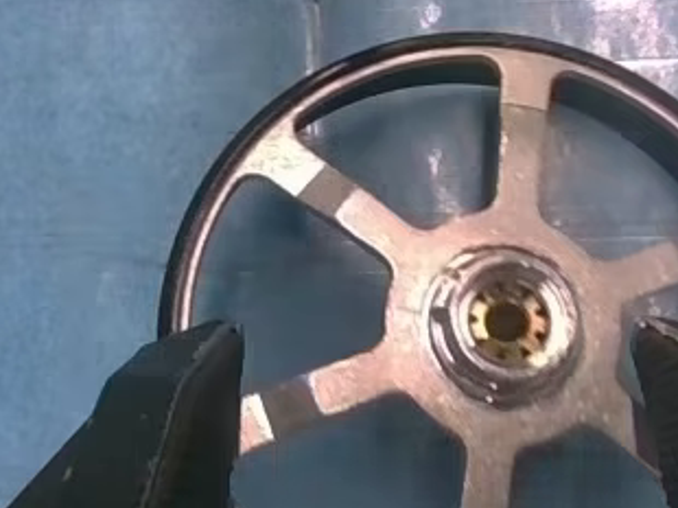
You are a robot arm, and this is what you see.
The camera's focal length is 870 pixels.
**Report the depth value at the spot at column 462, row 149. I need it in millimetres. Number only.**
134

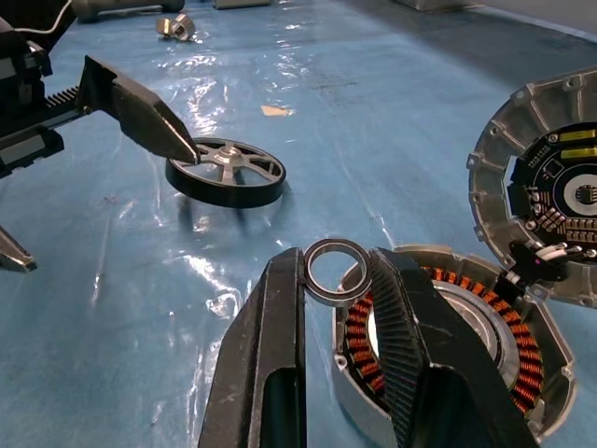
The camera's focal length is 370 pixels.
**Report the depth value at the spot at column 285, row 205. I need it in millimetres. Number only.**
247

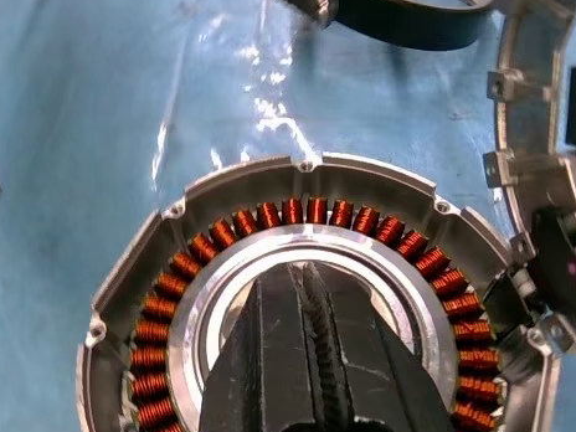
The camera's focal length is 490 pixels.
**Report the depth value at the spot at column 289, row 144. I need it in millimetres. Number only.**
173

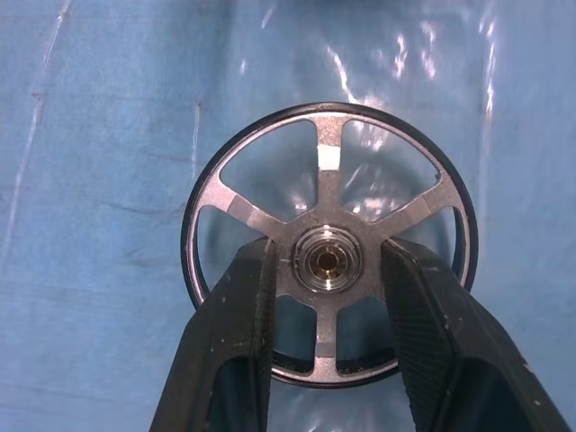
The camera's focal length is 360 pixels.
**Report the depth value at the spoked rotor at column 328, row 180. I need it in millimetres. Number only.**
106

